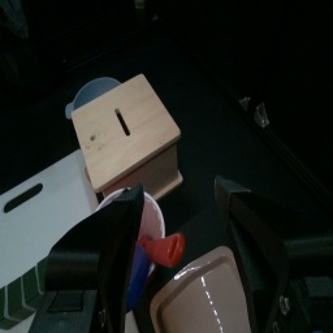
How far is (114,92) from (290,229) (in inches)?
13.81

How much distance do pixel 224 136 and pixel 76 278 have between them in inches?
16.98

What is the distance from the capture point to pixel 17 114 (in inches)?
21.04

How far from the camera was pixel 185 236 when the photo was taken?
14.21 inches

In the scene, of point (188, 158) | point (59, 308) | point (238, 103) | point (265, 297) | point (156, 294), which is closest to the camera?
point (59, 308)

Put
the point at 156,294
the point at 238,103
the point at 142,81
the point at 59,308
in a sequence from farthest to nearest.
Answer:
the point at 238,103, the point at 142,81, the point at 156,294, the point at 59,308

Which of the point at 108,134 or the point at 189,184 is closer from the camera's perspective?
the point at 108,134

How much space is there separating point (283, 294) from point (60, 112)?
0.57m

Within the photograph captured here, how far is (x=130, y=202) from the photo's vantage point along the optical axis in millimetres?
112

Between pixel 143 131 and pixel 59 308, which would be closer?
pixel 59 308

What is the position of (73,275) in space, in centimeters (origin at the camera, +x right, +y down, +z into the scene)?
(-3.3, 2.8, 7.0)

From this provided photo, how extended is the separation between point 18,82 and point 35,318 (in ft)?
2.01

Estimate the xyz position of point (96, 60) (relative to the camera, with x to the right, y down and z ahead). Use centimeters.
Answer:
(-22.1, -25.0, 63.0)

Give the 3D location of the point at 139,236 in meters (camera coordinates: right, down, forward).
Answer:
(-0.046, 0.085, 0.335)

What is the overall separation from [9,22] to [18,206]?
309mm

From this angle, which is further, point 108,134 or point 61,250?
point 108,134

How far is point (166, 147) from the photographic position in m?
0.33

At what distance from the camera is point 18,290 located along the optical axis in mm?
296

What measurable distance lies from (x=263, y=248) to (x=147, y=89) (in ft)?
1.07

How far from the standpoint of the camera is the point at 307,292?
0.07 meters

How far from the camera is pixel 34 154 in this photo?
1.531ft

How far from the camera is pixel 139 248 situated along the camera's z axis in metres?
0.26

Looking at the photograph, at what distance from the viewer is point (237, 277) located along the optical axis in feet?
1.05
